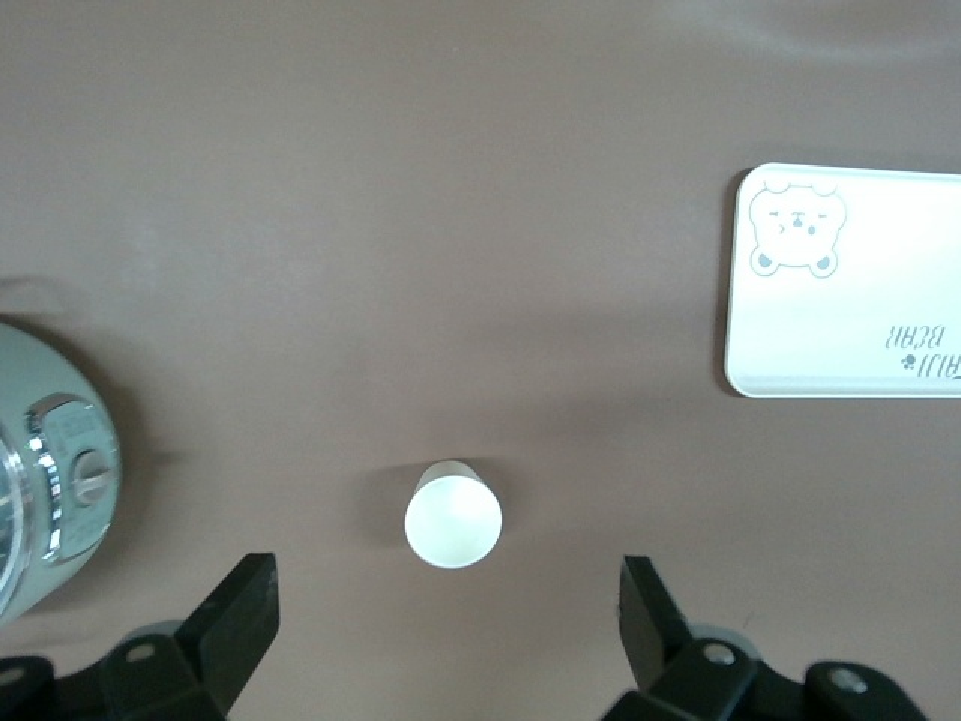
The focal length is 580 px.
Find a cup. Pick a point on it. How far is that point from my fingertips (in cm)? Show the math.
Where the fingertips would meet: at (448, 587), depth ≈ 16.4 cm
Cup: at (454, 517), depth ≈ 45.8 cm
Forward = object depth − fingertip depth = 45.8 − 16.4 = 29.4 cm
Right of the fingertips ≈ -1.4 cm
Down from the fingertips ≈ 5.6 cm
Total distance = √(forward² + right² + down²) = √(29.4² + (-1.4)² + 5.6²) = 30.0 cm
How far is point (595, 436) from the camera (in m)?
0.56
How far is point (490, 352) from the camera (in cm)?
53.5
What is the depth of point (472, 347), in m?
0.53
